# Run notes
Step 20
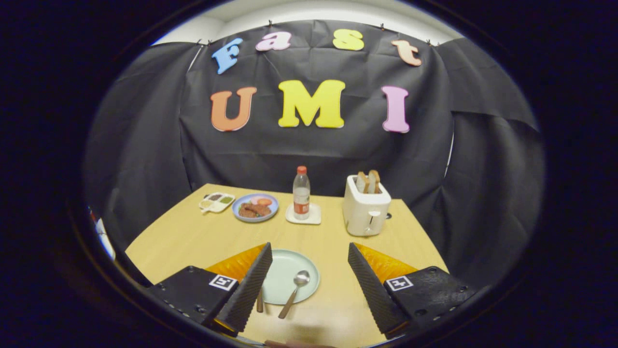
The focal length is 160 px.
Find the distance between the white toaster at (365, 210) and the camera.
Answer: Approx. 43.2 cm.
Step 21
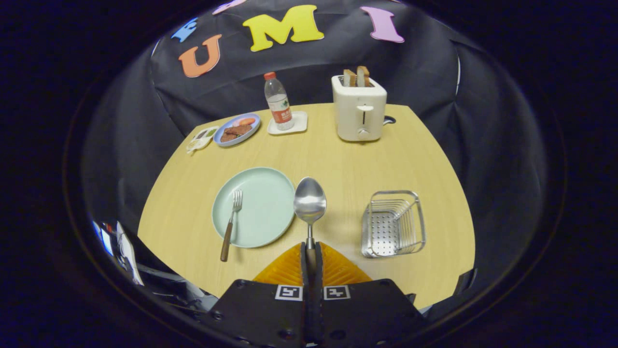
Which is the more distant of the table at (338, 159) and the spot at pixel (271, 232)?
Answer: The table at (338, 159).
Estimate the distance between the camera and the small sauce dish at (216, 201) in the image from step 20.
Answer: Approx. 61.2 cm.
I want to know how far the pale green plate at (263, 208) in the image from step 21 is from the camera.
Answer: Approx. 31.5 cm.
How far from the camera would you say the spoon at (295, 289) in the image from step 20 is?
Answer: Approx. 27.0 cm.
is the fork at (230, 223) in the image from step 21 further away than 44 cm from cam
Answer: Nope.
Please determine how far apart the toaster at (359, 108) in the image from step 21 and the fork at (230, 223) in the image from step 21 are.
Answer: Approx. 39.2 cm.
